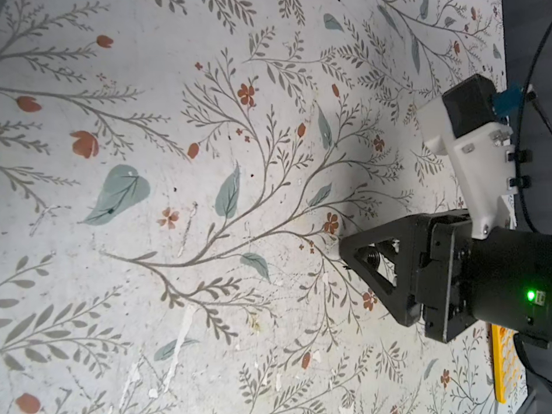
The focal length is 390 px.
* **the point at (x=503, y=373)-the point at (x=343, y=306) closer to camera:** the point at (x=343, y=306)
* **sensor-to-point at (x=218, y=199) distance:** 23.6 cm
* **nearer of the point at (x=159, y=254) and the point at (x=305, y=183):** the point at (x=159, y=254)
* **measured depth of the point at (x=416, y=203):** 37.3 cm
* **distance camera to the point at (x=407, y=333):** 35.6 cm
